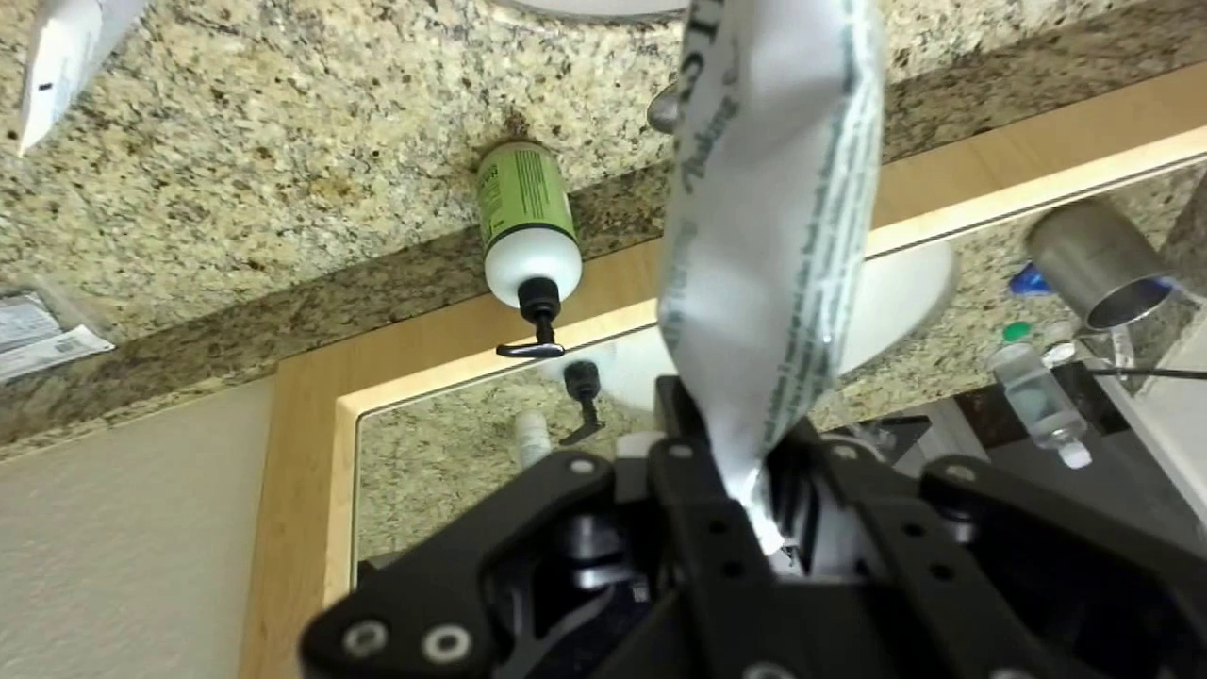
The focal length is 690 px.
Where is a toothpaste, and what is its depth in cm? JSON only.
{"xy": [768, 217], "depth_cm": 11.4}
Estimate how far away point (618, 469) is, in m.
0.127
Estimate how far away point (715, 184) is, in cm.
12.0
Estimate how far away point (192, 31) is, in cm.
42.9
